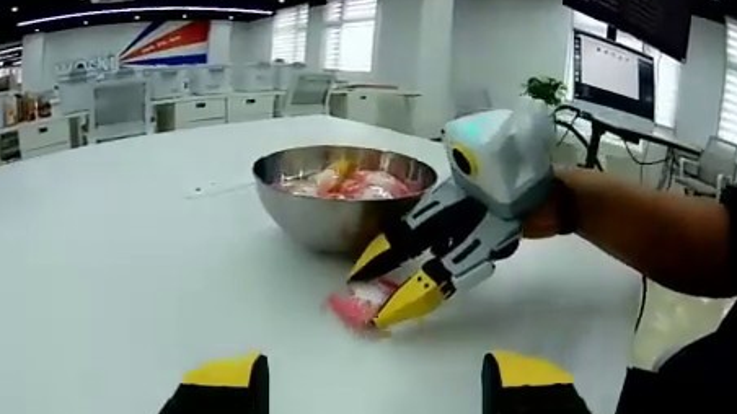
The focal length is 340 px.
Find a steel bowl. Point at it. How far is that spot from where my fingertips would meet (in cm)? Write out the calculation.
Where the fingertips would meet: at (369, 326), depth ≈ 12.4 cm
Steel bowl: at (323, 224), depth ≈ 29.6 cm
Forward = object depth - fingertip depth = 29.6 - 12.4 = 17.2 cm
Right of the fingertips ≈ -4.3 cm
Down from the fingertips ≈ -2.4 cm
Straight-line distance = √(forward² + right² + down²) = √(17.2² + (-4.3)² + (-2.4)²) = 17.9 cm
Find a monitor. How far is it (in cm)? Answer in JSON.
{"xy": [613, 74], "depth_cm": 81.9}
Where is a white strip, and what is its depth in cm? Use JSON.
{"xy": [149, 8], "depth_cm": 499.0}
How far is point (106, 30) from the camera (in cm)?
505.8
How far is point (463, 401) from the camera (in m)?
0.20
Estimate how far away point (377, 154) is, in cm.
45.0
